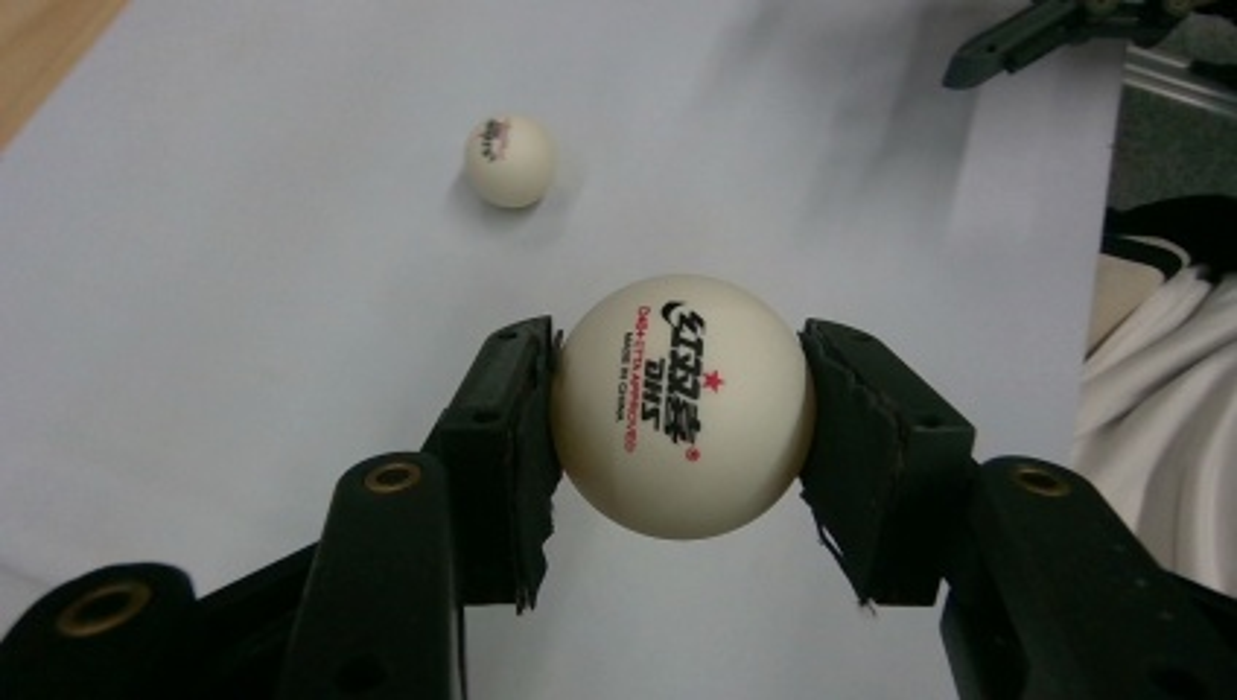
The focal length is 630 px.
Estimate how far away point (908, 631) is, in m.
0.235
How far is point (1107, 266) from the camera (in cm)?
34.2
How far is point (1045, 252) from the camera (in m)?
0.287
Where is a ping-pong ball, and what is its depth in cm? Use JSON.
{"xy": [509, 153], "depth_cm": 25.8}
